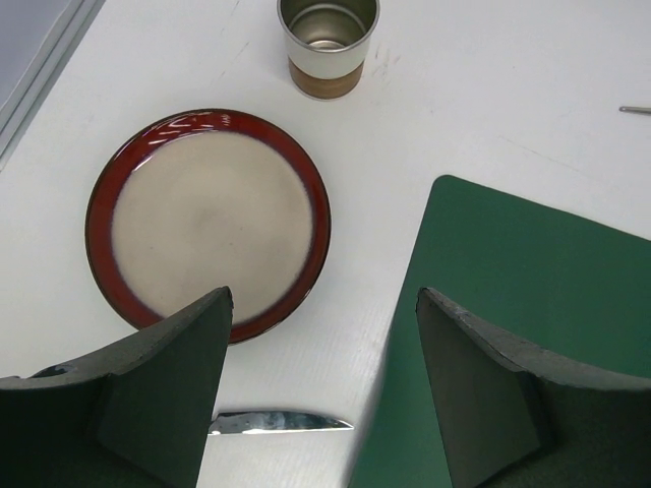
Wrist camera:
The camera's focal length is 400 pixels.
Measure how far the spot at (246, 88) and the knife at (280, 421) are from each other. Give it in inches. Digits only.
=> 11.7
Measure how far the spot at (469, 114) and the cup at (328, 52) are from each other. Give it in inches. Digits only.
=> 6.2
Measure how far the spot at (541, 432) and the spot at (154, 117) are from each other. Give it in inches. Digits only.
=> 15.4
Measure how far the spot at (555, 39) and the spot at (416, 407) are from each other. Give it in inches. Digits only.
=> 14.9
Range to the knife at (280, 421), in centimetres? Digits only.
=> 32.6
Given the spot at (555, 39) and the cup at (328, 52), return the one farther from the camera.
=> spot at (555, 39)
